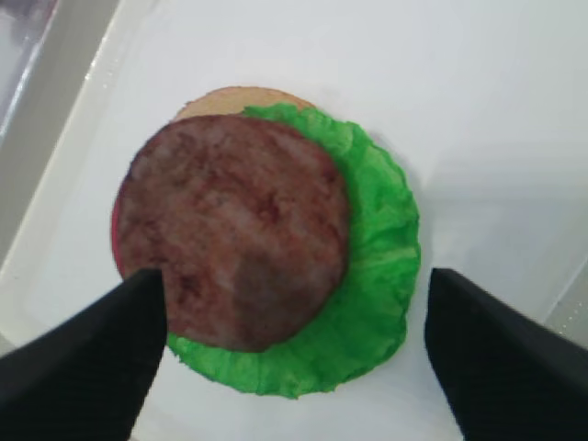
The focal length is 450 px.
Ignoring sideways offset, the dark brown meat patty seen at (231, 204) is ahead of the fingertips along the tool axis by 0.039 m.
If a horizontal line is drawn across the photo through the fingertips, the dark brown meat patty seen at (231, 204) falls above it.
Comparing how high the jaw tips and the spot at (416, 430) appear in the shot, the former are higher.
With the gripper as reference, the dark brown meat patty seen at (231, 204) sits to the left.
